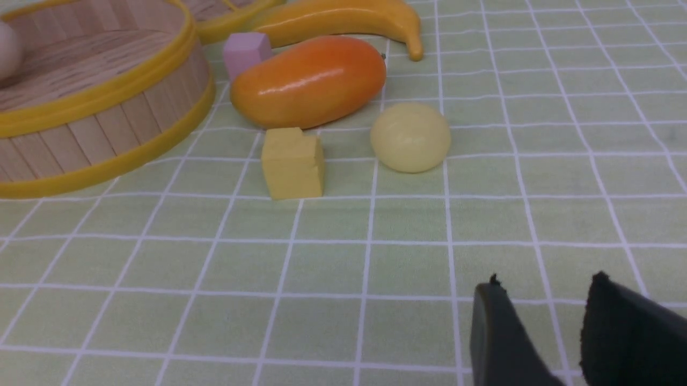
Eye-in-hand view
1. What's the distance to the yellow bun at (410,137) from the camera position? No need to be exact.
approximately 32 centimeters
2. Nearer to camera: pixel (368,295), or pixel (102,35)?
pixel (368,295)
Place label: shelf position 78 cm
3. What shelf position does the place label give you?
The label gives a shelf position of 78 cm.
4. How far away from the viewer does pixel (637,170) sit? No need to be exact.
approximately 32 centimeters
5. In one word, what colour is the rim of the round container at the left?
Yellow
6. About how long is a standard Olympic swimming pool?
50 metres
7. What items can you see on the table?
Basket, banana, orange oblong fruit, two small blocks, pale round object
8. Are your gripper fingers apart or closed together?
Apart, with nothing between them
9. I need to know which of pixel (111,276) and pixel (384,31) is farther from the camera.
pixel (384,31)
